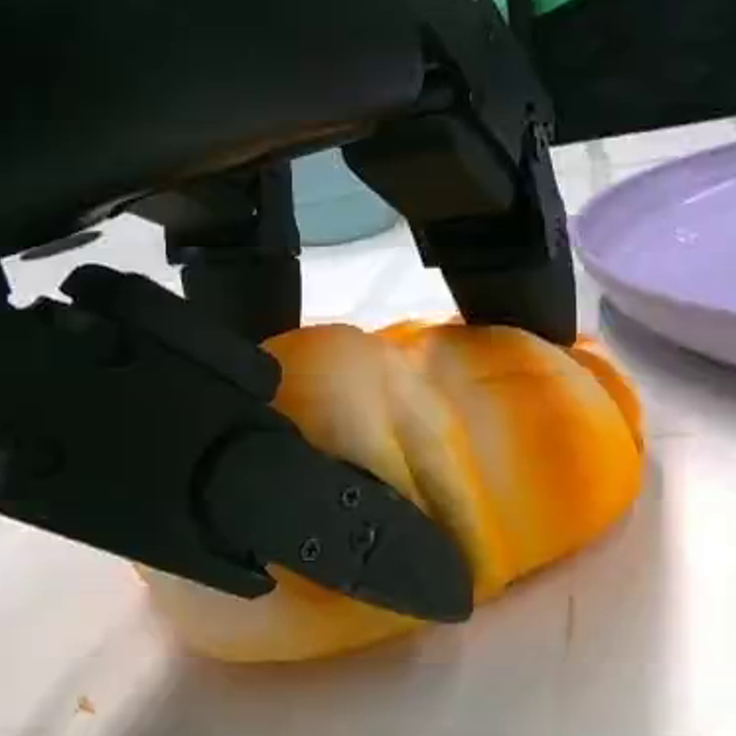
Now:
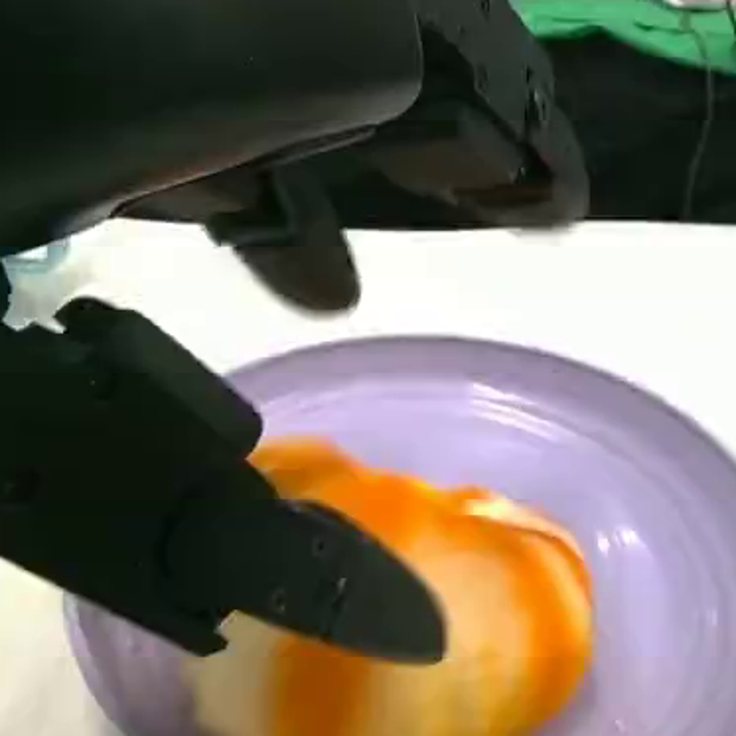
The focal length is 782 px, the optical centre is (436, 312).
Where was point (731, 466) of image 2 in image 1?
out of view
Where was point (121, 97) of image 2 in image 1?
on the gripper
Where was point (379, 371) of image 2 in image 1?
out of view
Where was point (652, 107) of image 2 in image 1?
out of view
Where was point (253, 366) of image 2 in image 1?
[663, 166]
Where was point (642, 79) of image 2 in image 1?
out of view
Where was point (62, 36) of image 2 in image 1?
on the gripper
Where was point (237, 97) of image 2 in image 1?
on the gripper
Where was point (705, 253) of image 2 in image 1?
out of view
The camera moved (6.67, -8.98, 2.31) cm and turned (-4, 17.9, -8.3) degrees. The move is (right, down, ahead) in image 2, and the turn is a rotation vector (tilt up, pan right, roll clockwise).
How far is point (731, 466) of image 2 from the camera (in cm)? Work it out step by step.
In image 1: out of view, so can't triangulate
Depth by eye ≈ 24.2 cm
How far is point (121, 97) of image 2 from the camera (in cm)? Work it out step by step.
In image 1: it moves with the camera, so can't triangulate
Depth by eye ≈ 6.2 cm
